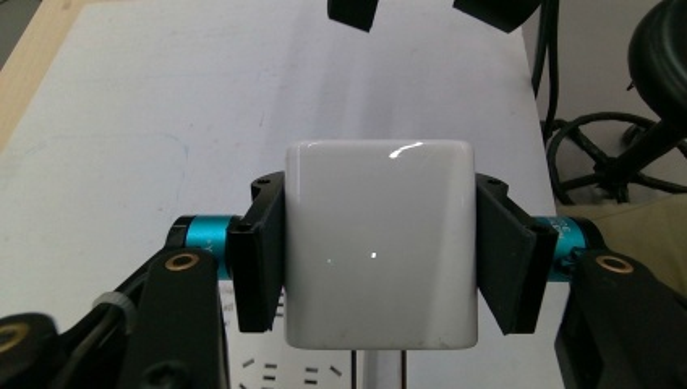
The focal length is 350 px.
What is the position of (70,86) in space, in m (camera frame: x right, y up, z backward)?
(-0.289, 0.114, -0.369)

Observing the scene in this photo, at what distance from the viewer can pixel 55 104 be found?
0.361 metres

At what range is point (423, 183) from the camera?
0.076 m

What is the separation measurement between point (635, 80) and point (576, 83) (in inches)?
27.30

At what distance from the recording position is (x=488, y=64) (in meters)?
0.316

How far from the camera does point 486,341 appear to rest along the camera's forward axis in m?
0.226

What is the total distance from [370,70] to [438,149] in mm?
273

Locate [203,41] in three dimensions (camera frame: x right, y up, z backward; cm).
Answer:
(-14.8, 16.2, -36.9)

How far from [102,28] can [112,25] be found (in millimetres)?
12

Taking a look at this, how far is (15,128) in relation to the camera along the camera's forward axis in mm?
354

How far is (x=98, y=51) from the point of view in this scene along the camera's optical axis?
15.22 inches

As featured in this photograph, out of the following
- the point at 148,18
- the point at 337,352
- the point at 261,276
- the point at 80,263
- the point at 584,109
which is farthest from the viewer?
the point at 584,109

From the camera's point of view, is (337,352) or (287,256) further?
(337,352)

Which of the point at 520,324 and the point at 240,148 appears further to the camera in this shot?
the point at 240,148

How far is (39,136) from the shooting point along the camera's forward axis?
0.345 m

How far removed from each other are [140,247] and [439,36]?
1.071ft

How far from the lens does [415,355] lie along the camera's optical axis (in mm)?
228

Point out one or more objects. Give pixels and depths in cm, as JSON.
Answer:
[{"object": "white charger block", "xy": [381, 243], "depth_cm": 7.5}]
